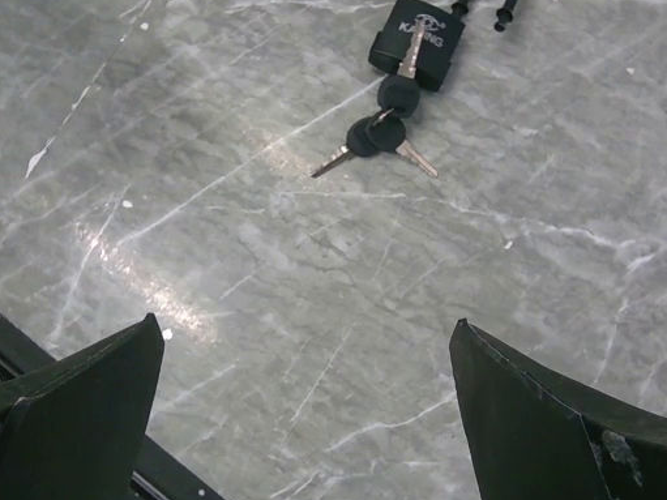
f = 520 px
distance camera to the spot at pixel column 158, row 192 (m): 0.40
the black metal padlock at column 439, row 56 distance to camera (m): 0.36
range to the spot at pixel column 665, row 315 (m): 0.36
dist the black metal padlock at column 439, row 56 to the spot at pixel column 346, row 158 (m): 0.10
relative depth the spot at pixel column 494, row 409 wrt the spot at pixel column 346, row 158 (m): -0.28
